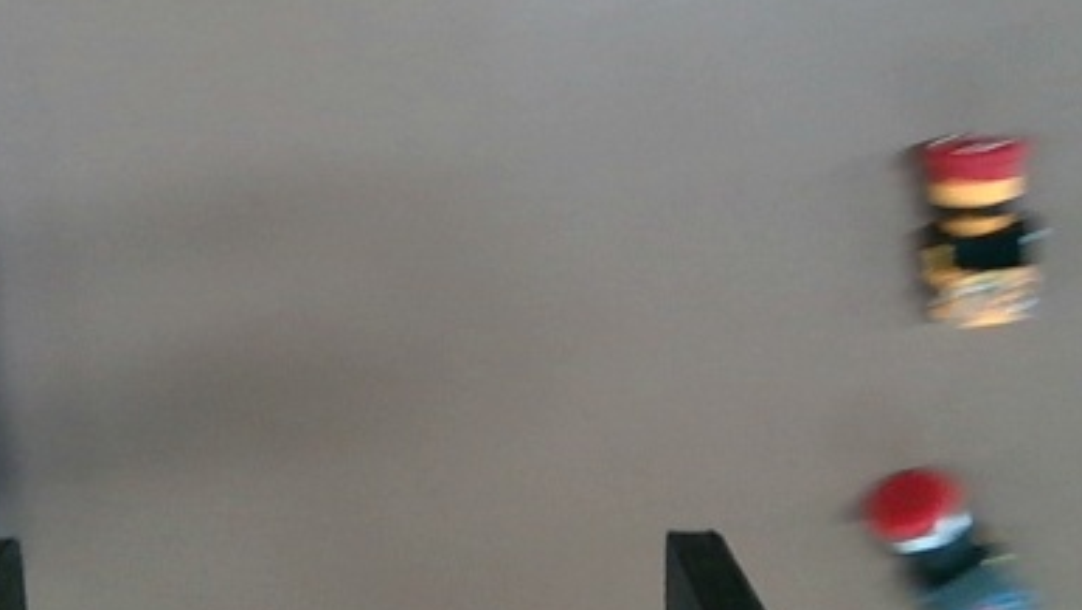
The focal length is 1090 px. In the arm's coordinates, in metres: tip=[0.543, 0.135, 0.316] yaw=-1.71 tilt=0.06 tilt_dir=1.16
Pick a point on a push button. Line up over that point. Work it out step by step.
Push button: pixel (945, 557)
Going straight down, the gripper lands at: (424, 221)
Gap right in the image: about 0.224 m
Gap up in the image: about -0.146 m
Image right, in the arm's axes = (cos(yaw), sin(yaw)) = (cos(-1.71), sin(-1.71)) = (-0.139, -0.990)
Image up, in the arm's axes = (-sin(yaw), cos(yaw)) = (0.990, -0.139)
Move = gap right * image right + gap up * image up = 0.224 * (-0.139, -0.990) + (-0.146) * (0.990, -0.139) = (-0.176, -0.201) m
New position = tip + move = (0.543, 0.135) + (-0.176, -0.201) = (0.367, -0.066) m
Length of the move = sqrt((-0.176)^2 + (-0.201)^2) = 0.267 m
Lined up before moving (within 0.02 m)? 0.267 >= 0.02, so no
